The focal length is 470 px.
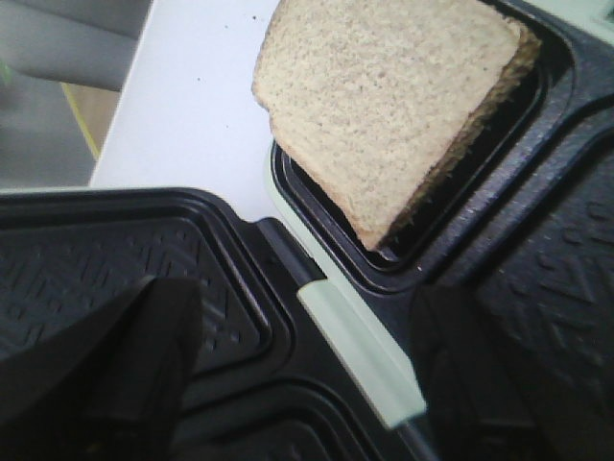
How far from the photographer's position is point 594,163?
0.17m

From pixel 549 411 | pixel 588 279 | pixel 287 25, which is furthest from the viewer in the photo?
pixel 287 25

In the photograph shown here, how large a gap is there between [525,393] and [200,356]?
0.14m

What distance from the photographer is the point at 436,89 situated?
189mm

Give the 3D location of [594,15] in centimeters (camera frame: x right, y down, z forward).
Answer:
(9.8, -6.6, 16.3)

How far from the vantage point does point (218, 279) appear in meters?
0.23

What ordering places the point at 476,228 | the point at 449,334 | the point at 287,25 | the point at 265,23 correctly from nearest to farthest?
the point at 449,334, the point at 476,228, the point at 287,25, the point at 265,23

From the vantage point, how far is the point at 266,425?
6.97 inches

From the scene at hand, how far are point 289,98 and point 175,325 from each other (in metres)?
0.17

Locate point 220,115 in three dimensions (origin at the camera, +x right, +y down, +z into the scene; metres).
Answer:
(-0.080, -0.085, 0.429)

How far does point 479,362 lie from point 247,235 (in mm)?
184

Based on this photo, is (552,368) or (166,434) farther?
(552,368)

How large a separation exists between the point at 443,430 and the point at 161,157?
0.47 meters

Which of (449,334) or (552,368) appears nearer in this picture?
(449,334)

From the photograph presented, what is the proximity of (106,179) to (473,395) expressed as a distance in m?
0.60

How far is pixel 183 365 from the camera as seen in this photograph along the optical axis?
10.0 cm

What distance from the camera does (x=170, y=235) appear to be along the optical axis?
0.25m

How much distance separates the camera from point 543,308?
0.18 metres

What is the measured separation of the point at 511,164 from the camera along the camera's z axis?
0.18 metres

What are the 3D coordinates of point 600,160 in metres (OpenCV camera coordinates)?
(0.101, -0.017, 0.164)

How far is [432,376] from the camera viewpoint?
9.4cm

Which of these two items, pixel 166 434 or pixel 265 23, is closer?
pixel 166 434

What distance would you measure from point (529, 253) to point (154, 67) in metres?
0.46
